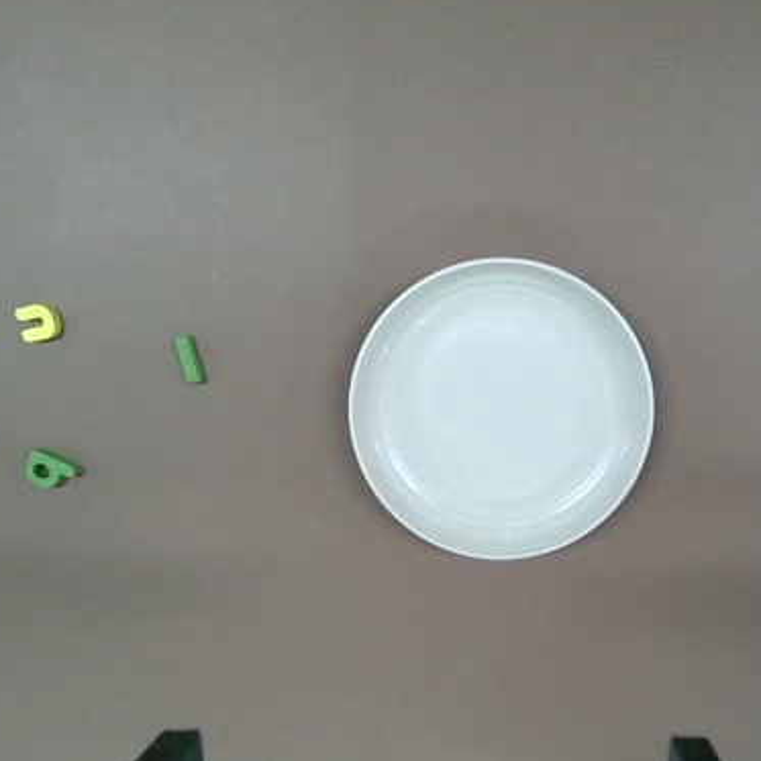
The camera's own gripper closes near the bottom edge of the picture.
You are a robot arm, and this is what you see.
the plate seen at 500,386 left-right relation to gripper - right
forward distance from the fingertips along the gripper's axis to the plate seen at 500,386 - 37.8 cm
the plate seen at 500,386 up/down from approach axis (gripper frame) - up 7.0 cm
